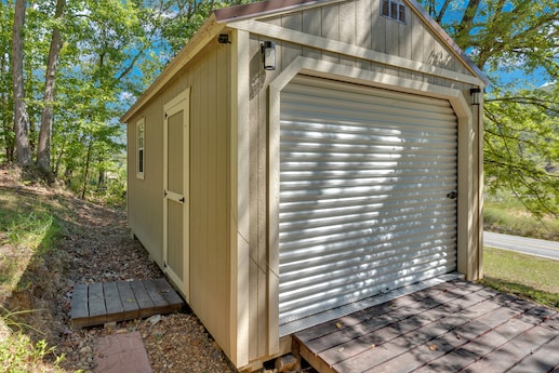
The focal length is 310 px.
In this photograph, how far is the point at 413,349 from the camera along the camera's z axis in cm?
266

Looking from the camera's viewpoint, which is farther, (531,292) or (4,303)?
(531,292)

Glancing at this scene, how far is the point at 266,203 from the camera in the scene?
2542 mm

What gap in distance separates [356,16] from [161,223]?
11.9ft

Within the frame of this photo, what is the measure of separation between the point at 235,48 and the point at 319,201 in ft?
5.10

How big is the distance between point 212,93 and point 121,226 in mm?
7102

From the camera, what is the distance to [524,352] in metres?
2.73

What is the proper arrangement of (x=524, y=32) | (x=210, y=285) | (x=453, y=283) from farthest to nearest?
1. (x=524, y=32)
2. (x=453, y=283)
3. (x=210, y=285)

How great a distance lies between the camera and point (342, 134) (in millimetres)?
3115

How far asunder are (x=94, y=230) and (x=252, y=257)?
652 cm

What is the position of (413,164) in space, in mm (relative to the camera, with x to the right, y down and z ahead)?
(1594, -269, 3845)

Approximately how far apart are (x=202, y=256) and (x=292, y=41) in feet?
7.07

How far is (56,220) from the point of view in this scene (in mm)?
6062

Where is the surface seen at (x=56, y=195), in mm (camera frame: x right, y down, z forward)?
(-6833, 261, 9074)

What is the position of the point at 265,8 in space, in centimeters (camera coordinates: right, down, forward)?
(-12, -145, 243)

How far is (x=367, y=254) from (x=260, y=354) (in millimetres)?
1523

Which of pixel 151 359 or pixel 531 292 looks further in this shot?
pixel 531 292

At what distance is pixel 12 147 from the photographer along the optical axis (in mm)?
12202

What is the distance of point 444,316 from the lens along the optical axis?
10.7 feet

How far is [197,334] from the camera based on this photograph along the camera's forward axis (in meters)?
3.08

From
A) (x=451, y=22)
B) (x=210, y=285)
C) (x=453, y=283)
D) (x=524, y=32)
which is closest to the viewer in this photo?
(x=210, y=285)

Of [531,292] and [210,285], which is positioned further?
[531,292]

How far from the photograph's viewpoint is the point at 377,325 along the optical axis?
298 cm
